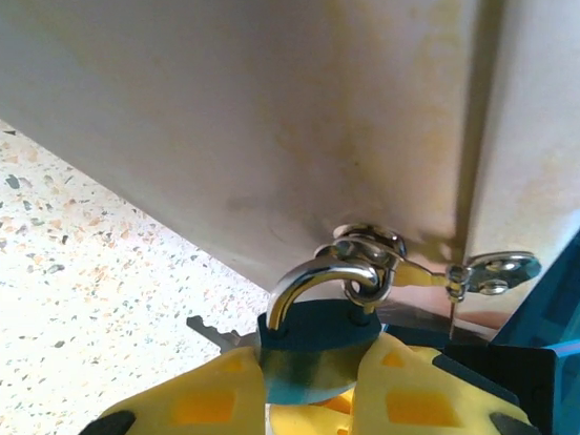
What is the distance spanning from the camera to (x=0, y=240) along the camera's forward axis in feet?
0.446

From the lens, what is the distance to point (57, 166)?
5.56 inches

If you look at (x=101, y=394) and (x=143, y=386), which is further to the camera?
(x=143, y=386)

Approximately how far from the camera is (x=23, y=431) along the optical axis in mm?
173

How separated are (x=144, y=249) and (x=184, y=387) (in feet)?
0.412

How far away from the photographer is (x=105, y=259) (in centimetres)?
17.2

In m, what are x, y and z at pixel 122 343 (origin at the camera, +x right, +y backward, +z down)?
(-0.080, -0.198, 0.060)

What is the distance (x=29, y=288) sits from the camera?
0.494 feet

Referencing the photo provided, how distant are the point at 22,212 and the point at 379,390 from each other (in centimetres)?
12.9

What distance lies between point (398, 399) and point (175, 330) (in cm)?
18.1

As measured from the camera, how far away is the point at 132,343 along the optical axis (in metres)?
0.204

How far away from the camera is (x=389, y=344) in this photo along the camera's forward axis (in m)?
0.082

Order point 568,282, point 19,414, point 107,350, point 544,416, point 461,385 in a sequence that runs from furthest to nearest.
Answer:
point 568,282, point 107,350, point 19,414, point 544,416, point 461,385

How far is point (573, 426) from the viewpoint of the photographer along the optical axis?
561 mm

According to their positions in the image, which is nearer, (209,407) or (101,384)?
(209,407)

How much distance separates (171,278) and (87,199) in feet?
0.224

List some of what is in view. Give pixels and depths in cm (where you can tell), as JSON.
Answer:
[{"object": "padlock", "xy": [310, 349], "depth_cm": 7.6}, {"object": "hasp", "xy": [388, 264]}]

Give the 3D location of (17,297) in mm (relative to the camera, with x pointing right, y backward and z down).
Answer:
(-97, -148, 29)
